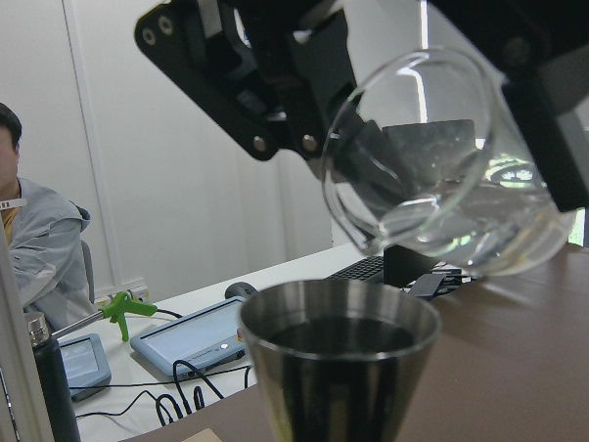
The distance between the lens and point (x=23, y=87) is 207 centimeters.
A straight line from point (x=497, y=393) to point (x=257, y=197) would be 214 centimeters long.
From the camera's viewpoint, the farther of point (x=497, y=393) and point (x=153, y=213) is point (x=153, y=213).
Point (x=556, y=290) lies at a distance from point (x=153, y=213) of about 208 centimeters.
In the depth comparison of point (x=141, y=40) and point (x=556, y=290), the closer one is point (x=141, y=40).
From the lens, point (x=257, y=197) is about 265 centimeters away.
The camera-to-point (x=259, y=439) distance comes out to 54 centimeters.
